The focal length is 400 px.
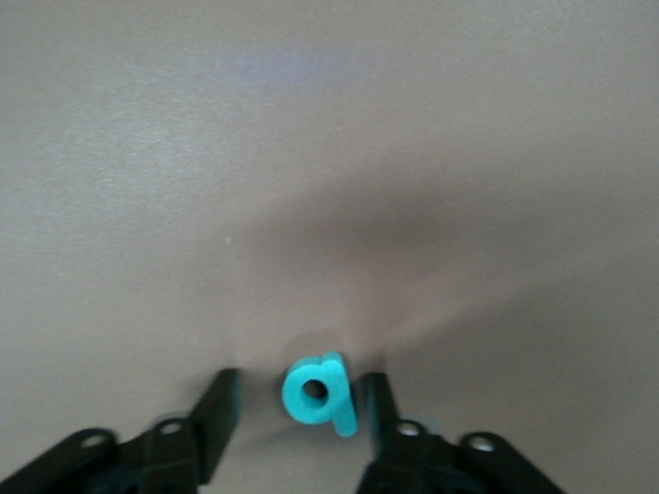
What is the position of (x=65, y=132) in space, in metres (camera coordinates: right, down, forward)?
(-0.096, -0.042, 0.142)

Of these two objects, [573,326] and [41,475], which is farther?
[573,326]

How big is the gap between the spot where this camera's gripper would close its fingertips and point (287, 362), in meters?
0.018

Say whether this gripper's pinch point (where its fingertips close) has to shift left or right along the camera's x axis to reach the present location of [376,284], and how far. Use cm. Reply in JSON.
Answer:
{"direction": "right", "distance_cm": 2.8}

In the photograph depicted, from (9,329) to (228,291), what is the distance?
0.283 feet

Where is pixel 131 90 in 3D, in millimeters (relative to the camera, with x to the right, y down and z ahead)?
(-71, -56, 140)

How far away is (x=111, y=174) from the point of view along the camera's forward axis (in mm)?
144

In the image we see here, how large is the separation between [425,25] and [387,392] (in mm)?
129

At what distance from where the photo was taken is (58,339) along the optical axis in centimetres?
15.3

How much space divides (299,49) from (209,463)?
0.140 metres

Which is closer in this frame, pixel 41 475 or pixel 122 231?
pixel 41 475

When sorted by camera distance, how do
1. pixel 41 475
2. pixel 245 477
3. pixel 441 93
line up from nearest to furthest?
pixel 41 475 → pixel 441 93 → pixel 245 477

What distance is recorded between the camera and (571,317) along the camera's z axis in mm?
154

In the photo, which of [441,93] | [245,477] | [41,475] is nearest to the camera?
[41,475]

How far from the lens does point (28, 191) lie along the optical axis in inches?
5.70

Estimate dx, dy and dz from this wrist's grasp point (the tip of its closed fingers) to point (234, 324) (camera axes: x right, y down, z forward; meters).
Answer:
(-0.027, -0.030, -0.011)

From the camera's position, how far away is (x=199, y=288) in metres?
0.151

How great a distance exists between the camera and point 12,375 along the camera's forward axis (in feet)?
0.509

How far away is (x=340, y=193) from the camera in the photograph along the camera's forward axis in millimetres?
146

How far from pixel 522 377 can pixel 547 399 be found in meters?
0.015

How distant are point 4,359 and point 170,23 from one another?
0.142m

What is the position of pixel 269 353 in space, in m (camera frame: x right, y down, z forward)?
(-0.024, 0.041, 0.155)

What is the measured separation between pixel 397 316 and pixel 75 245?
0.124m

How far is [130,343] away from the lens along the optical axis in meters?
0.154

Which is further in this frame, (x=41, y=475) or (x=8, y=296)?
(x=8, y=296)

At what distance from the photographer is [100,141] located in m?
0.142

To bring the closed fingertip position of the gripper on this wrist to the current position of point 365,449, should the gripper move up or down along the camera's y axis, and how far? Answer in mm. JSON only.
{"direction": "down", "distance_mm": 22}
